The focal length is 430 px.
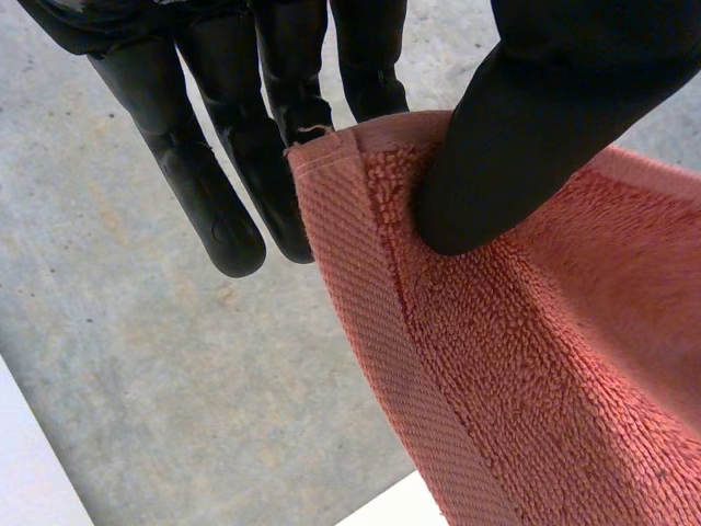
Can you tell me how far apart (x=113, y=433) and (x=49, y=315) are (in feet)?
0.663

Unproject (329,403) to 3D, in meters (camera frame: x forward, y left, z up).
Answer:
(0.699, 0.037, -0.223)

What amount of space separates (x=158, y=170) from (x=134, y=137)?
0.212 feet

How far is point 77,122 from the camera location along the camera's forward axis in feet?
2.193

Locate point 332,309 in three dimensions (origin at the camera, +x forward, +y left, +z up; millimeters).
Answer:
(714, 32, -71)

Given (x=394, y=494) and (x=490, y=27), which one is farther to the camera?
(x=490, y=27)

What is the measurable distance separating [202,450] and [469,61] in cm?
81.8

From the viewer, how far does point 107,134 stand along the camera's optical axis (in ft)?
2.214

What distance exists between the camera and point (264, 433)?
678mm

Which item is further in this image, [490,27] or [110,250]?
[490,27]

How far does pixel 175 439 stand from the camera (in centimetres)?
65.5

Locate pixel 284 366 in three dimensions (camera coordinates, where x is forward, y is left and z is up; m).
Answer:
(0.692, 0.108, -0.161)

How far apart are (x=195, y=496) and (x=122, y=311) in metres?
0.305

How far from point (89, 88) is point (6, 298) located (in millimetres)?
347

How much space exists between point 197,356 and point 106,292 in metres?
0.170

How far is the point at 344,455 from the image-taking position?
69.6 cm

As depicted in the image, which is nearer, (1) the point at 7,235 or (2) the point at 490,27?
(1) the point at 7,235

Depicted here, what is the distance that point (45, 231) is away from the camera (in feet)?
2.127

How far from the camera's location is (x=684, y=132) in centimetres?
86.8

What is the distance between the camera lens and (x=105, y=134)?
0.674 meters

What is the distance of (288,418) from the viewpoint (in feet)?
2.251
